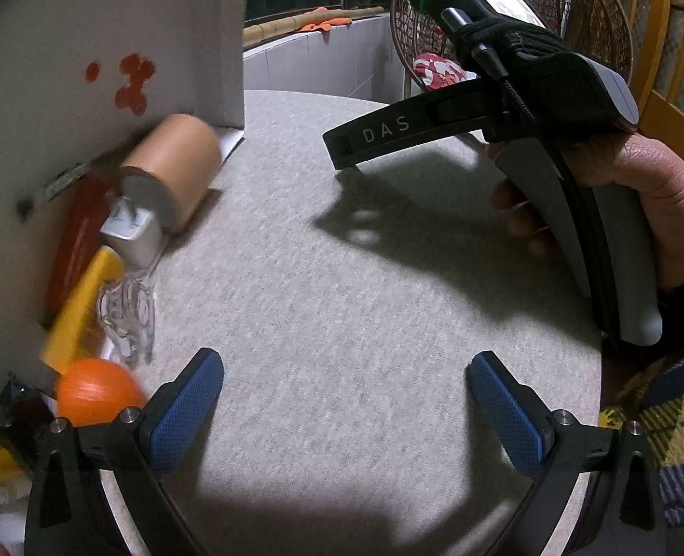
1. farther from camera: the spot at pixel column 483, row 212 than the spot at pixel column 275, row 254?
Yes
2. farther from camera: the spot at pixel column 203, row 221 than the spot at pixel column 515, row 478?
Yes
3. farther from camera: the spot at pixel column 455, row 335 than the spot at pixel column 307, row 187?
No
